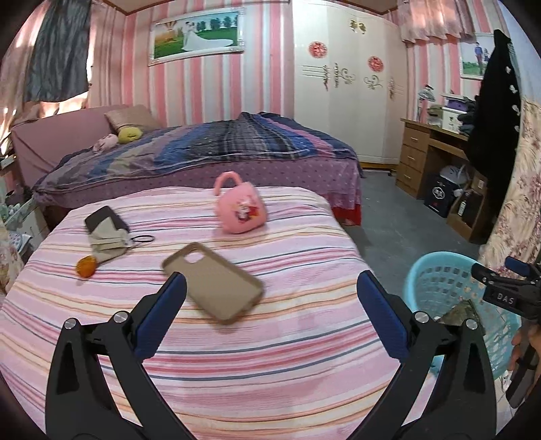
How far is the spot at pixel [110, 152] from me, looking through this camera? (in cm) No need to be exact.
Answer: 112
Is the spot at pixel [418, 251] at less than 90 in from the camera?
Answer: yes
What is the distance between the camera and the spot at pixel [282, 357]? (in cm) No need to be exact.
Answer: 17
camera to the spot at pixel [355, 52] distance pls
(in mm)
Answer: 1728
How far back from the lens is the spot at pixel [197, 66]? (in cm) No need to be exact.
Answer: 213
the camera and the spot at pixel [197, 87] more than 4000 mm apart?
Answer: no
